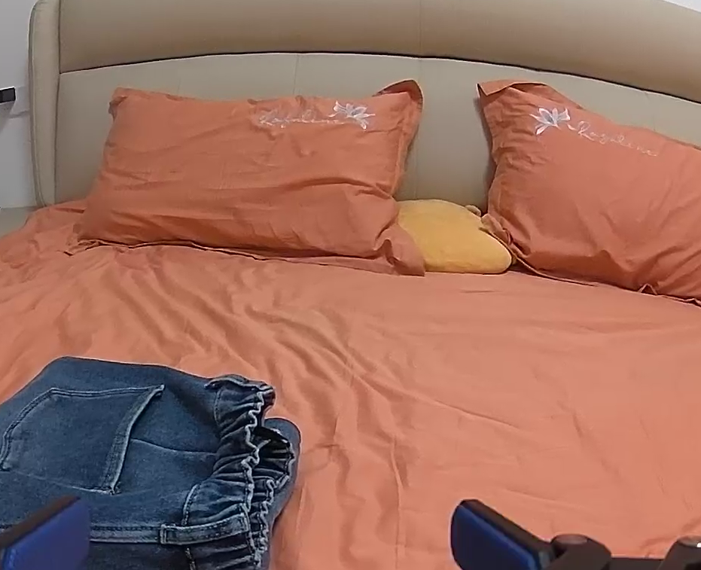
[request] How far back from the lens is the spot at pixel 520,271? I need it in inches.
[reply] Roughly 38.2 in.
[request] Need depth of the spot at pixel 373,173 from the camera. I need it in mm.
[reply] It's 983 mm away.
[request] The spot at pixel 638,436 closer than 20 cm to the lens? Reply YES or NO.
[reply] NO
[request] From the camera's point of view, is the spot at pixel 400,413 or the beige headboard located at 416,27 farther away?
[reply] I think the beige headboard located at 416,27.
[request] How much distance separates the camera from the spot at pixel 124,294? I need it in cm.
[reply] 79.2 cm or so.
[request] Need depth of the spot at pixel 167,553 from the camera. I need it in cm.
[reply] Roughly 29.3 cm.
